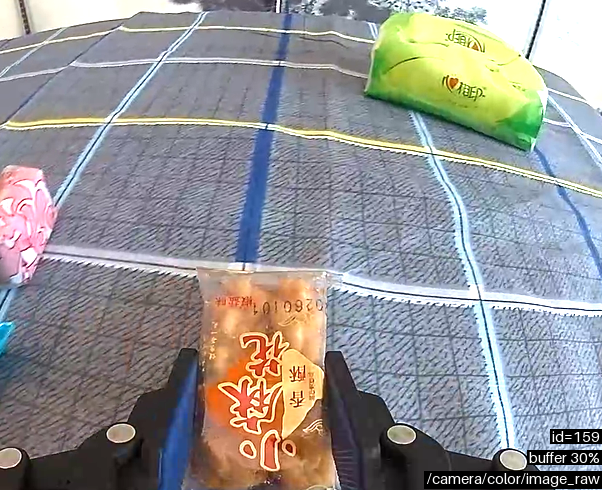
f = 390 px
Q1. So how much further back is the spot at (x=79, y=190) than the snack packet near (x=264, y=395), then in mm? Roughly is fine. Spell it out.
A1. seventy-seven millimetres

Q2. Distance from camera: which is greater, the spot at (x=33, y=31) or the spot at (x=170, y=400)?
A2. the spot at (x=33, y=31)

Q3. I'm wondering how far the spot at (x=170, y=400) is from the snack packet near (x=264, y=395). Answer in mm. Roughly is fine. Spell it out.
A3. twenty-seven millimetres

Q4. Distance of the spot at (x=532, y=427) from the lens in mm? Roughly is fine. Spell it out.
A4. one hundred eighteen millimetres

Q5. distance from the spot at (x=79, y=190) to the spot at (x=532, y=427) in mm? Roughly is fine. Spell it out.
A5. two hundred thirty-eight millimetres

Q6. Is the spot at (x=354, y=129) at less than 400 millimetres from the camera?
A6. yes

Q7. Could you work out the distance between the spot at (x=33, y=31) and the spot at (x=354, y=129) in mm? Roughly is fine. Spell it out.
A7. seven hundred twenty millimetres

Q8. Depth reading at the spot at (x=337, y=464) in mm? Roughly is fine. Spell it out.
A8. eighty-five millimetres

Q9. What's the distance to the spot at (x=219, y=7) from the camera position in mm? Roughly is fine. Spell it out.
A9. five hundred thirty-two millimetres

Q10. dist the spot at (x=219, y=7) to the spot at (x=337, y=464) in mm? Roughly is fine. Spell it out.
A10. six hundred forty-three millimetres

